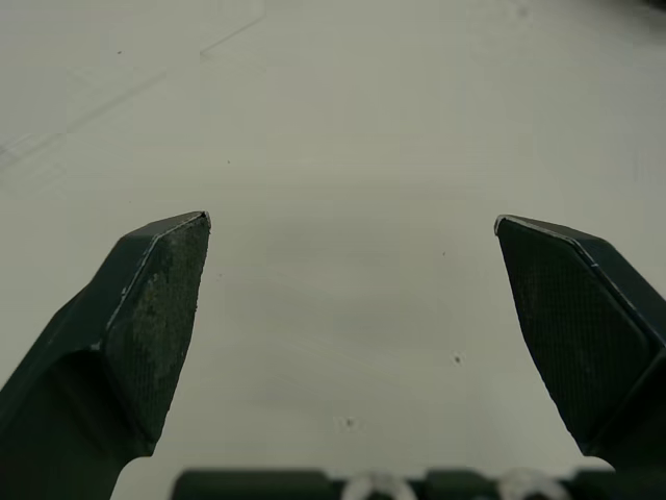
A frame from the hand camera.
Of point (190, 236) and point (112, 410), the more remote from the camera is point (190, 236).
By my estimate, point (119, 282) is 0.062m from the camera.
The distance between the lens and point (110, 456) is 0.063m.
